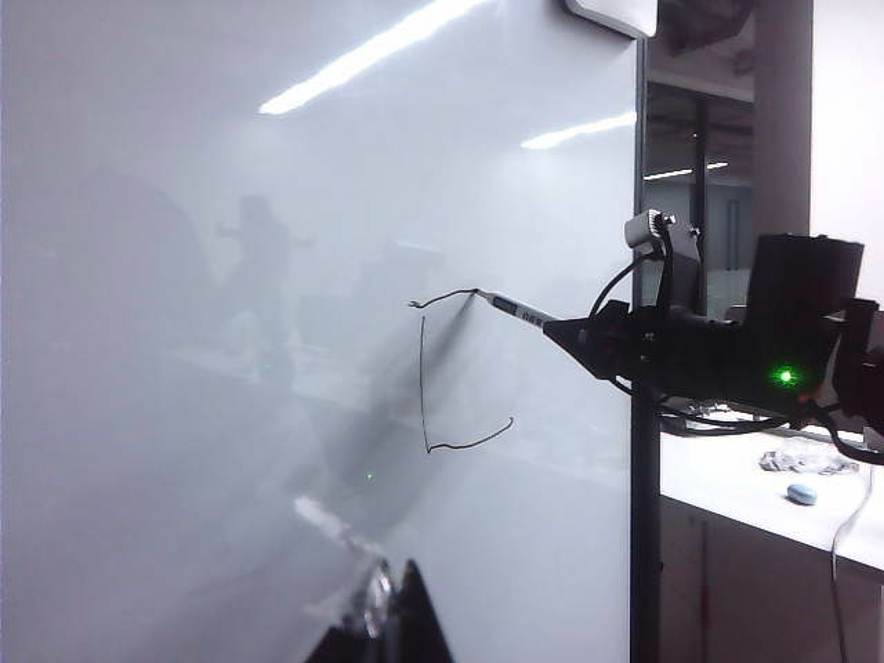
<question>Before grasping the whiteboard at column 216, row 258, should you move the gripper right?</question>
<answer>No.</answer>
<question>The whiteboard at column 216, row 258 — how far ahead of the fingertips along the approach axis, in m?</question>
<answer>About 0.346 m.</answer>
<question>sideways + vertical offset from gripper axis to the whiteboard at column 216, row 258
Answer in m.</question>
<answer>0.161 m to the left, 0.089 m down.</answer>
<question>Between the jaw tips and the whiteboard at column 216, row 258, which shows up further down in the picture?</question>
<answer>The jaw tips.</answer>
